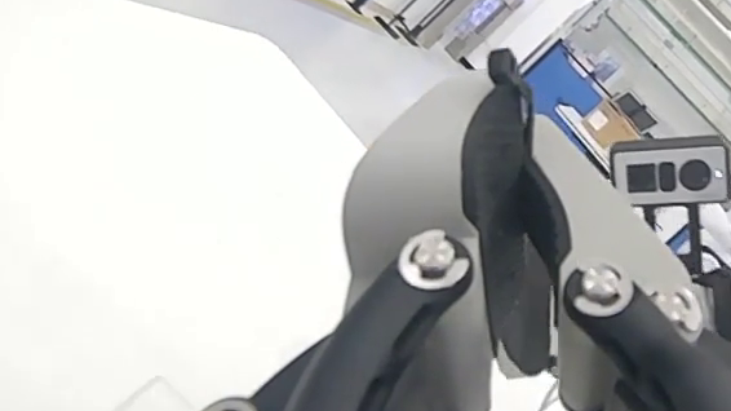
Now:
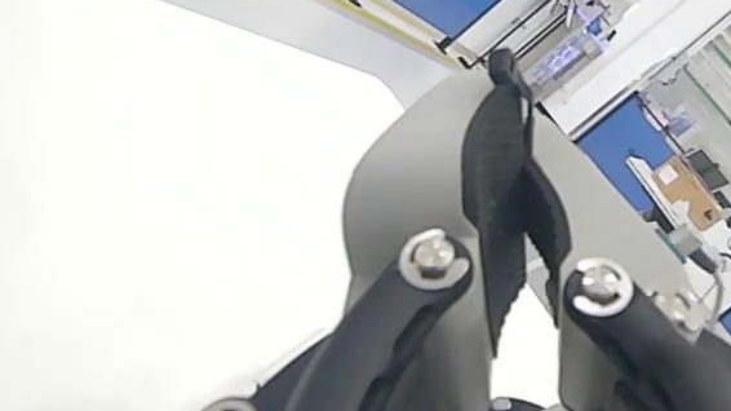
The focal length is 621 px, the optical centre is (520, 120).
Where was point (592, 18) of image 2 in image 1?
out of view
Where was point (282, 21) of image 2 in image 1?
out of view
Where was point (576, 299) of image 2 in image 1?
on the gripper
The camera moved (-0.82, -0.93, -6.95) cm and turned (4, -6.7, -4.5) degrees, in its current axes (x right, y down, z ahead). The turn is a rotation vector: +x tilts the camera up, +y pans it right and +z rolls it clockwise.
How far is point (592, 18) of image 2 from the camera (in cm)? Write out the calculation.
Same point in image 1: out of view, so can't triangulate
Estimated depth ≈ 558.1 cm
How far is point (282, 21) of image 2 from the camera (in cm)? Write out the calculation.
Same point in image 1: out of view, so can't triangulate
Estimated depth ≈ 271.7 cm
